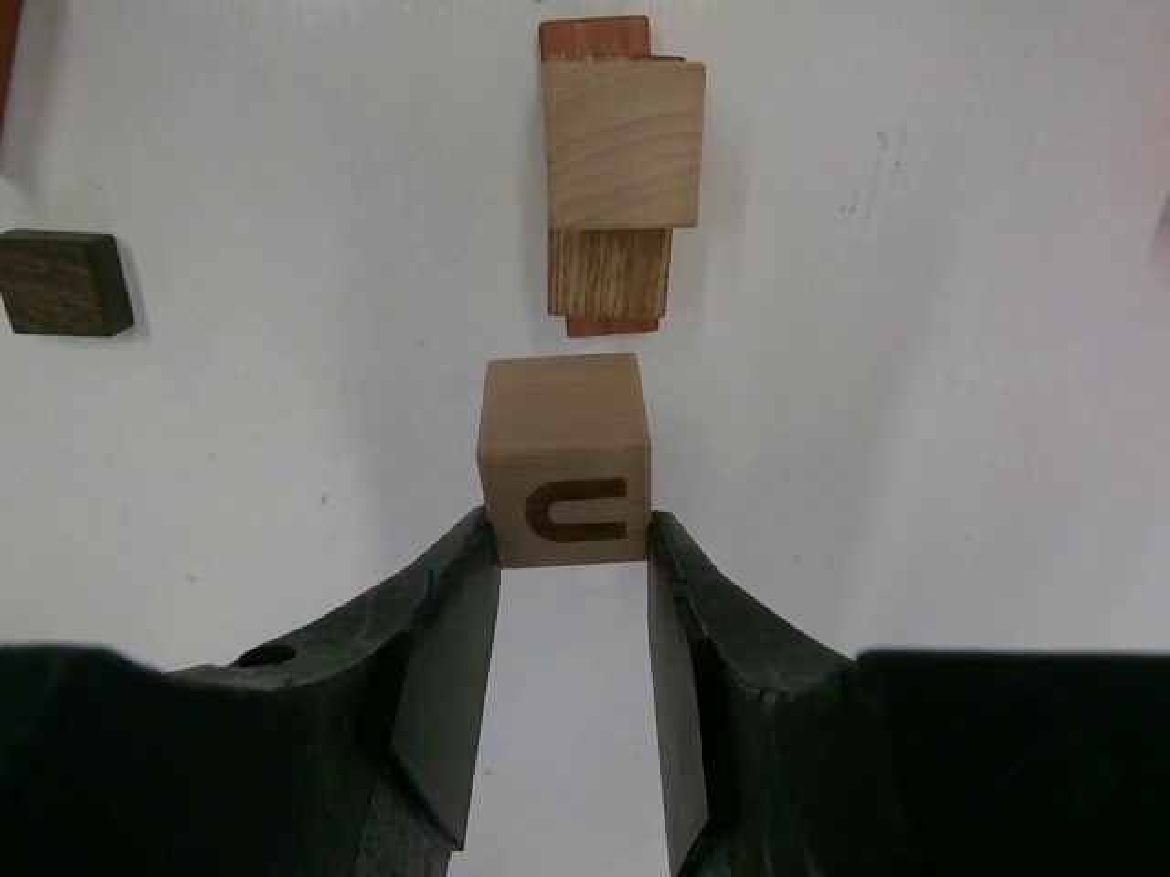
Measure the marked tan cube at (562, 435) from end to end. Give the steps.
True size ≈ 4.1 cm
Edge pixels: (558, 356), (570, 563)
Size in the image = √((570 − 558)² + (563 − 356)²) = 207 px
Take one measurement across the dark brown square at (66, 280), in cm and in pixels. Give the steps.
True size ≈ 3.1 cm
Edge pixels: (66, 232), (66, 335)
Size in the image = 335 − 232 = 103 px
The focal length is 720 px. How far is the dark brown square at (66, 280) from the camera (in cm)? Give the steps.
Distance = focal length × true size / size in the image = 720 × 3.1 / 103 = 21.7 cm
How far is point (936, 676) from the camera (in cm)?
3.3
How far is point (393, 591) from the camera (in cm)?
9.8
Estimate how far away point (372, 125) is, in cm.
21.1
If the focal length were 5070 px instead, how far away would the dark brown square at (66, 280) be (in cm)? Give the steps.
Distance = focal length × true size / size in the image = 5070 × 3.1 / 103 = 152.6 cm
